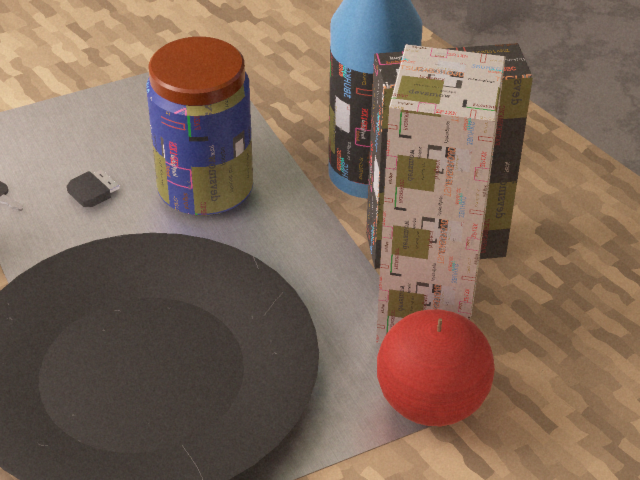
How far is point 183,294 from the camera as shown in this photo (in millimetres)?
936

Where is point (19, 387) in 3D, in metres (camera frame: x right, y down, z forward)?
(-0.204, 0.100, 0.868)

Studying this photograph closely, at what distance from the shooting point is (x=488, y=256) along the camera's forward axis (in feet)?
3.193

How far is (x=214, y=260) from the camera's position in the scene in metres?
0.947

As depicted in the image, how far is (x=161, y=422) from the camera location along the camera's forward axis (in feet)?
2.795

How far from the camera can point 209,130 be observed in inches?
37.10

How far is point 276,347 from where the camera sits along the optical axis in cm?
89.1

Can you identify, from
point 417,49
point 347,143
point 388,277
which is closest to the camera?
point 417,49

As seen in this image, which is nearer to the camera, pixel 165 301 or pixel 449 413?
pixel 449 413

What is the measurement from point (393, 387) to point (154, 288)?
21.3cm

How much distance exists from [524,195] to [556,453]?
10.14 inches

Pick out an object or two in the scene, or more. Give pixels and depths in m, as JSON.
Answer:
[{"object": "plate", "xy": [150, 361], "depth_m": 0.891}, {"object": "plug", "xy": [92, 188], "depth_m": 1.016}]

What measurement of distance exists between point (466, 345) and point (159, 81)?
0.985 feet

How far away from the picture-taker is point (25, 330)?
0.902 metres

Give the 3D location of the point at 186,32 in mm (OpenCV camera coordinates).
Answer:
(-125, -194, 1193)

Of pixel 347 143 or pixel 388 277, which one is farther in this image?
pixel 347 143

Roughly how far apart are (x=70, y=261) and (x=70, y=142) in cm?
16.4

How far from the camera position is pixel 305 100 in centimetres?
111.9
